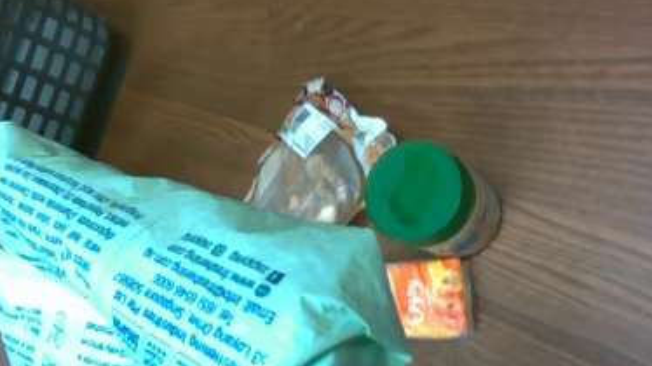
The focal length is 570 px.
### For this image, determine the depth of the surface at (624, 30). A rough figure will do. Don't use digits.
forty-one centimetres

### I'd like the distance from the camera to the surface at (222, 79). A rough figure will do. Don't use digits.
sixty-one centimetres

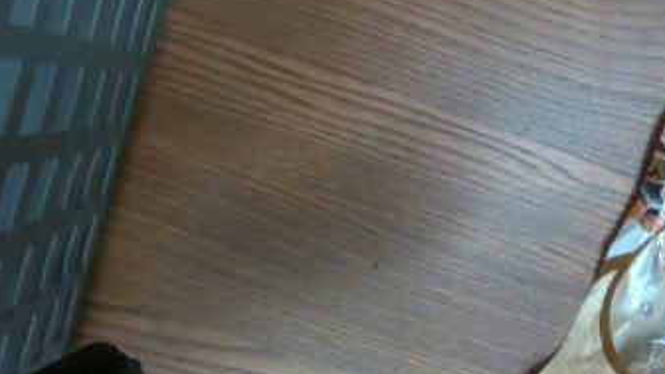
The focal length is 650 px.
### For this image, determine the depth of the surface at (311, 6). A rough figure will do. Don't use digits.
thirty-six centimetres

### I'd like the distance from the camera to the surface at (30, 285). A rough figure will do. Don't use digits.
thirty-one centimetres

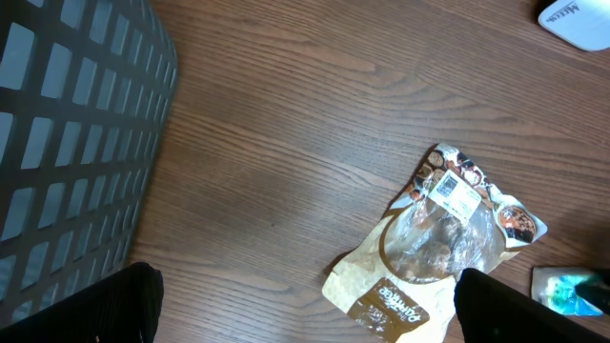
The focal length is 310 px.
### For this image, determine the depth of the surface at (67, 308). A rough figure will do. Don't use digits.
six centimetres

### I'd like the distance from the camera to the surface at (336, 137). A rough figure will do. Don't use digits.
thirty-seven centimetres

